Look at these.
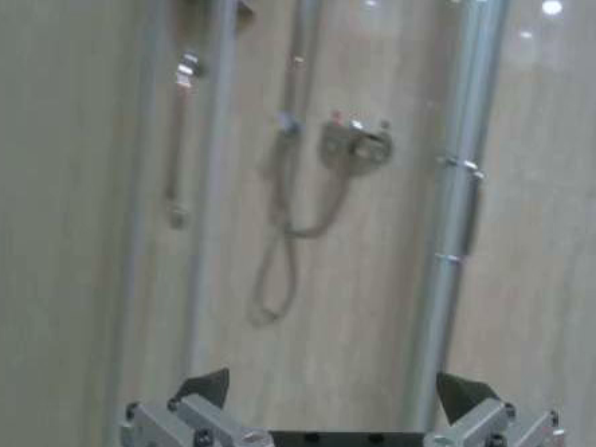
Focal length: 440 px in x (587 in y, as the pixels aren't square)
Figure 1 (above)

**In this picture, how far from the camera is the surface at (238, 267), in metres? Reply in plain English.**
The surface at (238, 267) is at a depth of 1.42 meters.

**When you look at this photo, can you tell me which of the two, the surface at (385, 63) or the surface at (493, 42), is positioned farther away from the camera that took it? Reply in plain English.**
Between the surface at (493, 42) and the surface at (385, 63), the one that lies farther from the camera is the surface at (385, 63).

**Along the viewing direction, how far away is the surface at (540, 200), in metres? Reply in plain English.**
The distance from the camera to the surface at (540, 200) is 1.26 meters.

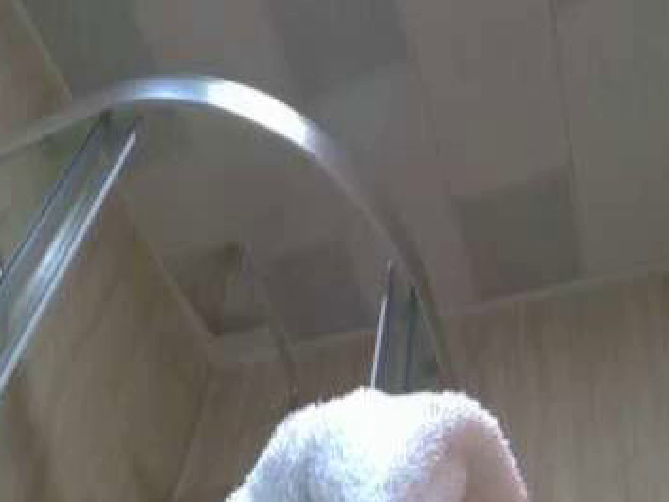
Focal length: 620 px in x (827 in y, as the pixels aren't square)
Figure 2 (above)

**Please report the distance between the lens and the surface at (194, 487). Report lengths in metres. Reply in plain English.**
The distance from the camera to the surface at (194, 487) is 1.80 meters.

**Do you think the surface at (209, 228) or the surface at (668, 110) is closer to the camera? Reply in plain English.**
In this photo, of the surface at (209, 228) and the surface at (668, 110), the one closer to the camera is the surface at (668, 110).

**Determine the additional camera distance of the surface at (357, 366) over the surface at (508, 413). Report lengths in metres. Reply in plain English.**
Measured from the camera, the surface at (357, 366) sits behind the surface at (508, 413) by 0.30 meters.

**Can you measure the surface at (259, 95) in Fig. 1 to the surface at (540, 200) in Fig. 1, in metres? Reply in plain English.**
From the surface at (259, 95) in Fig. 1 to the surface at (540, 200) in Fig. 1 it is 0.87 meters.

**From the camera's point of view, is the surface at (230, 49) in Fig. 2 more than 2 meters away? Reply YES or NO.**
NO

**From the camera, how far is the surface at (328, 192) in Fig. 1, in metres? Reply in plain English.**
Along the camera's viewing axis, the surface at (328, 192) in Fig. 1 is 1.36 meters out.

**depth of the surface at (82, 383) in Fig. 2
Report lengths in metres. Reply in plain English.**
The z-distance from the camera to the surface at (82, 383) in Fig. 2 is 1.59 meters.

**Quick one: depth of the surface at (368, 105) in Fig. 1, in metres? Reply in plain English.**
The estimated depth of the surface at (368, 105) in Fig. 1 from the camera is 1.34 meters.

